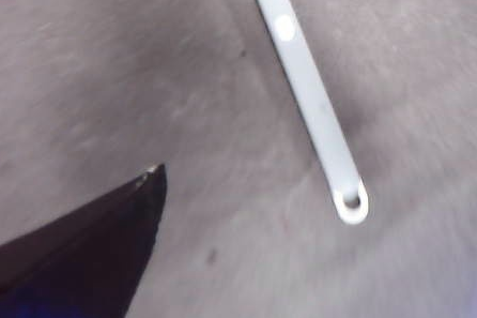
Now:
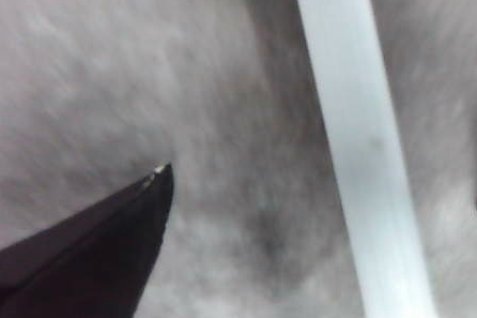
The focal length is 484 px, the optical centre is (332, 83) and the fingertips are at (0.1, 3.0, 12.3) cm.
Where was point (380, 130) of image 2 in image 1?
[323, 101]
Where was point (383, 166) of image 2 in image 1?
[328, 120]
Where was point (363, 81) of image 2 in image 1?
[313, 84]
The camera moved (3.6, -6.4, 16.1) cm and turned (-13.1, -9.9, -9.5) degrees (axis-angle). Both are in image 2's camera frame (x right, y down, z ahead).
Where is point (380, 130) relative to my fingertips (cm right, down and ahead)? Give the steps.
Same point in image 1: (323, 101)
Lens distortion: small
Without the rotation = (323, 101) rotated by (13.1, 9.9, 9.5) degrees = (414, -6)
Shift in y = -6 - 130 = -136 px
Pixels from centre = -6 - 83 = -89 px
Depth = (focal length × move down - pixels from centre × move ahead) / shift = (484 × (-6.4) - (-89) × 16.1) / (-136) = (-3097.6 - (-1432.9)) / (-136) = -1664.7 / (-136) = 12.2 cm
Right of the camera = (x - centre x) × depth / focal length = (380 - 332) × 12.2 / 484 = 1.2 cm
Down from the camera = (y - centre y) × depth / focal length = (130 - 83) × 12.2 / 484 = 1.2 cm
From the fingertips = (right, down, depth) - fingertips = (1.2, 1.2, 12.2) - (0.1, 3.0, 12.3) = (1.1, -1.8, -0.1) cm
Between the fingers? maybe
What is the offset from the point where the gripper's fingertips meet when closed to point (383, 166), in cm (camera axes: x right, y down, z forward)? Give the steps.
Same point in image 1: (328, 120)
Lens distortion: small
Without the rotation = (328, 120) rotated by (13.1, 9.9, 9.5) degrees = (416, 15)
Shift in y = 15 - 166 = -151 px
Pixels from centre = 15 - 83 = -68 px
Depth = (focal length × move down - pixels from centre × move ahead) / shift = (484 × (-6.4) - (-68) × 16.1) / (-151) = (-3097.6 - (-1094.8)) / (-151) = -2002.8 / (-151) = 13.3 cm
Right of the camera = (x - centre x) × depth / focal length = (383 - 332) × 13.3 / 484 = 1.4 cm
Down from the camera = (y - centre y) × depth / focal length = (166 - 83) × 13.3 / 484 = 2.3 cm
From the fingertips = (right, down, depth) - fingertips = (1.4, 2.3, 13.3) - (0.1, 3.0, 12.3) = (1.3, -0.7, 1.0) cm
Between the fingers? maybe
